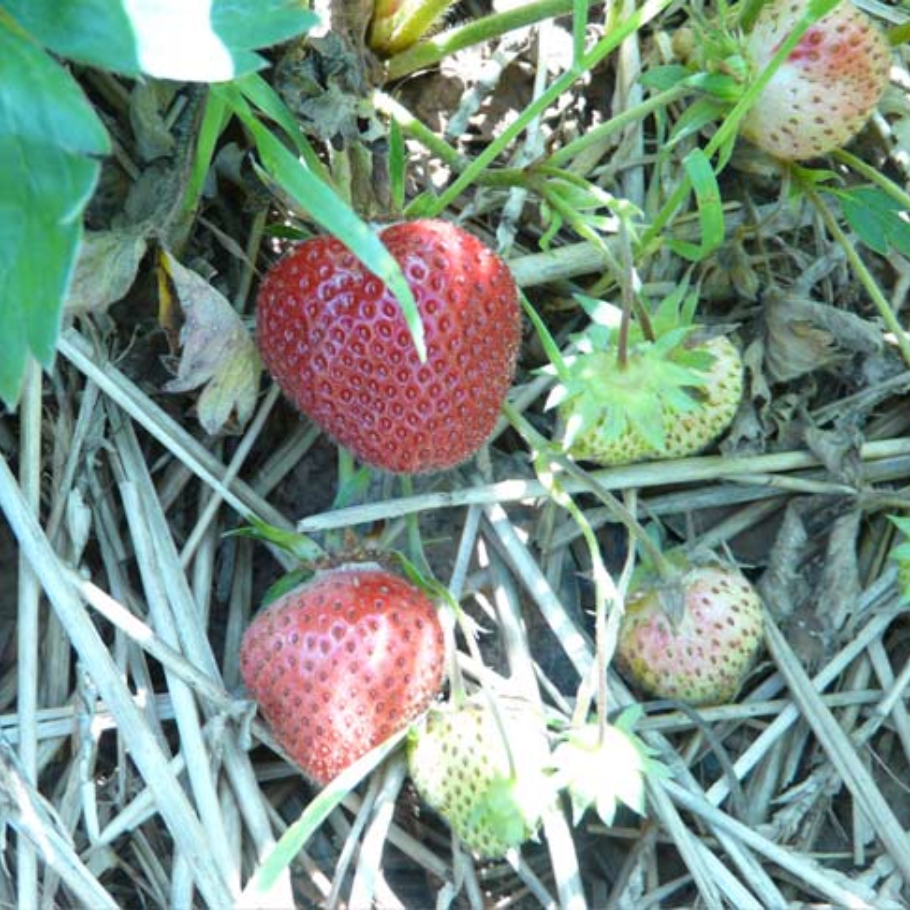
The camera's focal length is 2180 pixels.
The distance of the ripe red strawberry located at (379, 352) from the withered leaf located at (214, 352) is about 1 in.
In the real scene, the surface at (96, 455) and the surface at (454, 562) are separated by 2 in, point to point.
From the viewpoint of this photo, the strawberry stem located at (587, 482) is 11 in away.
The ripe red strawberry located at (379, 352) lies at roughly 11 in from the camera.
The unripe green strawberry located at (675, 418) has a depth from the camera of 12 in.
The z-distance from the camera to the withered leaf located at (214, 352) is 12 in.
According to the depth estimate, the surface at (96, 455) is 12 in from the camera.
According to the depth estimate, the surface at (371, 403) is 11 in from the camera.
